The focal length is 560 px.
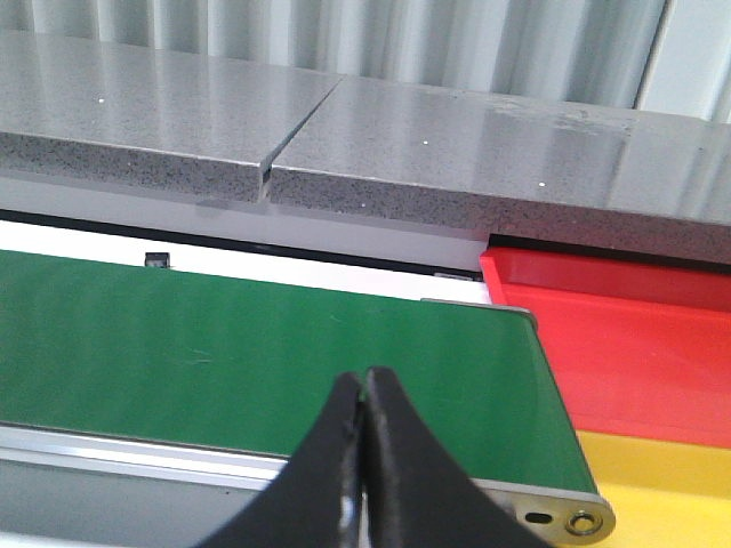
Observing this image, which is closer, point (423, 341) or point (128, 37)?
point (423, 341)

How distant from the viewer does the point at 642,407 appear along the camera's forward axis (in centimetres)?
41.6

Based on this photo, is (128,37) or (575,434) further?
(128,37)

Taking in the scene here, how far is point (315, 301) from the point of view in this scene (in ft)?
1.20

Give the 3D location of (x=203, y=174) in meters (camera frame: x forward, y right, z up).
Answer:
(0.535, -0.150, 0.082)

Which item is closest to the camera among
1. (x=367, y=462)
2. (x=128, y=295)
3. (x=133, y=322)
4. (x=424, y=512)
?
(x=424, y=512)

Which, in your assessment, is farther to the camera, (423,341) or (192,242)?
(192,242)

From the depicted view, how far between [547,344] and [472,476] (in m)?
0.26

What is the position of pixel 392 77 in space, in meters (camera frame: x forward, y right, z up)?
(1.050, 0.057, 0.342)

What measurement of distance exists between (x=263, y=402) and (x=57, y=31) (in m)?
1.09

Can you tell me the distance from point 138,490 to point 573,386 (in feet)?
1.02

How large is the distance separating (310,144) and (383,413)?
0.55m

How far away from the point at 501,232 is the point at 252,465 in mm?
359

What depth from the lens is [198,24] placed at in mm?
1059

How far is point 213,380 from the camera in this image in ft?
0.95

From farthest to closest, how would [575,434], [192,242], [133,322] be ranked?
[192,242], [133,322], [575,434]

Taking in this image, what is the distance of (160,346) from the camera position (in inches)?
12.16

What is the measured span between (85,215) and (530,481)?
495 mm

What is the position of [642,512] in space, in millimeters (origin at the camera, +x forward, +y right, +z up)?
(325, 161, -144)

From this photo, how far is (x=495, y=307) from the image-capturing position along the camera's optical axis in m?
0.38

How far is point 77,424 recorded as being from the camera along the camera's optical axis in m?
0.26

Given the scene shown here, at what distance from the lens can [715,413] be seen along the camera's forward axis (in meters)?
0.42

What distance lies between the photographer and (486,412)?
0.29 meters
